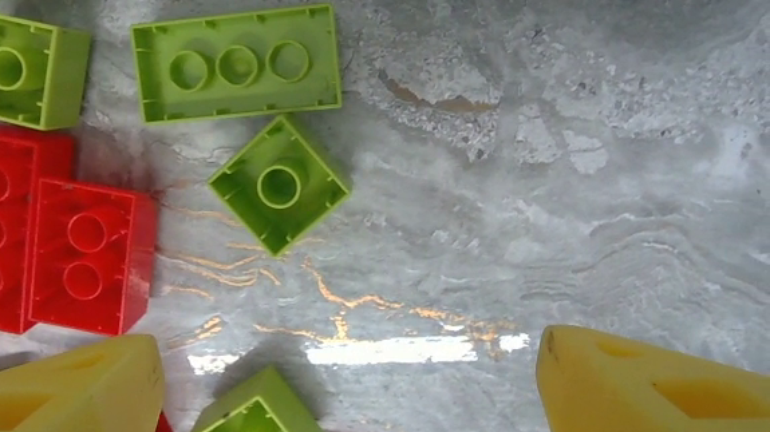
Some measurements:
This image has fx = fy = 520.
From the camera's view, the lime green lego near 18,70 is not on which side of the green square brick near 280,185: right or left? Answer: right
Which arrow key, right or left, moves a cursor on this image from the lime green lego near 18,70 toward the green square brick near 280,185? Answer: right
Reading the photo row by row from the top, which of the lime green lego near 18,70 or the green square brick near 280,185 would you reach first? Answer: the lime green lego
